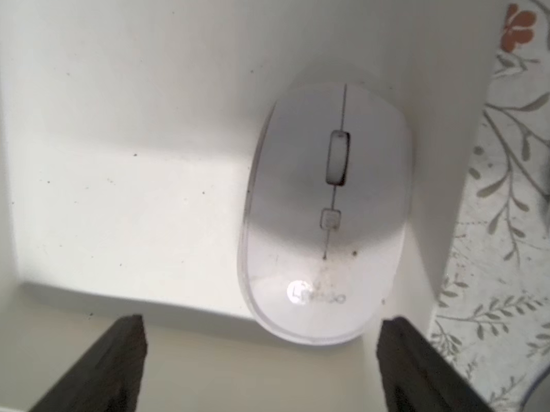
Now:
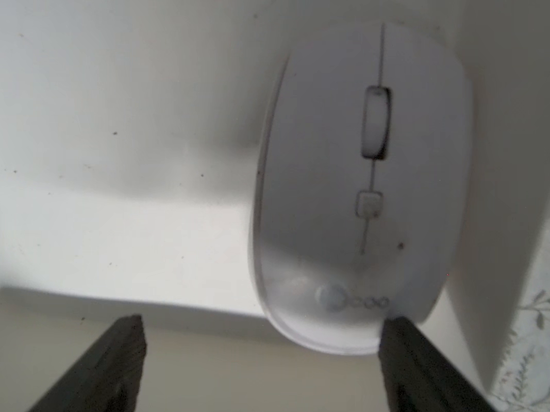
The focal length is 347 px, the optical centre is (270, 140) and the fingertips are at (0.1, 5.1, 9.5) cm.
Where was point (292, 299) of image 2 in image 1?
[270, 293]
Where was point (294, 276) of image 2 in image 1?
[272, 274]
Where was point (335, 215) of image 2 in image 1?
[304, 226]
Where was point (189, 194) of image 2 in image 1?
[191, 207]
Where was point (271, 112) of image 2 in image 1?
[259, 146]
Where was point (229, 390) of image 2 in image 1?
[216, 378]
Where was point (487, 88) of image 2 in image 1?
[425, 137]
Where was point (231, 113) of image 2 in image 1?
[229, 144]
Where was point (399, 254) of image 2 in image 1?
[353, 260]
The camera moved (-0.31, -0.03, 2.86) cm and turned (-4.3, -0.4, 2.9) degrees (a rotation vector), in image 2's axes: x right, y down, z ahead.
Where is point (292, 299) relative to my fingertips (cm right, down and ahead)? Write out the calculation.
Match in image 1: (270, 293)
Lens distortion: small
Corrected for the turn = (270, 293) rotated by (4.3, 0.4, -2.9) degrees = (279, 263)
Shift in y = 263 − 299 = -36 px
Pixels from centre = 263 − 140 = 123 px
Depth = (focal length × move down − pixels from centre × move ahead) ÷ shift = (347 × (-0.03) − 123 × 2.86) ÷ (-36) = (-10.41 − 351.78) ÷ (-36) = -362.19 ÷ (-36) = 10.1 cm
Right of the camera ≈ 0.6 cm
Down from the camera ≈ 4.3 cm
From the fingertips = (right, down, depth) − fingertips = (0.6, 4.3, 10.1) − (0.1, 5.1, 9.5) = (0.5, -0.8, 0.6) cm
Between the fingers? maybe
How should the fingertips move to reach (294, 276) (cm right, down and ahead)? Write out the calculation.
Match in image 1: (272, 274)
Lens distortion: small
Corrected for the turn = (272, 274) rotated by (4.3, 0.4, -2.9) degrees = (280, 245)
Shift in y = 245 − 276 = -31 px
Pixels from centre = 245 − 140 = 105 px
Depth = (focal length × move down − pixels from centre × move ahead) ÷ shift = (347 × (-0.03) − 105 × 2.86) ÷ (-31) = (-10.41 − 300.3) ÷ (-31) = -310.71 ÷ (-31) = 10.0 cm
Right of the camera ≈ 0.7 cm
Down from the camera ≈ 3.7 cm
From the fingertips = (right, down, depth) − fingertips = (0.7, 3.7, 10.0) − (0.1, 5.1, 9.5) = (0.6, -1.4, 0.5) cm
Between the fingers? maybe
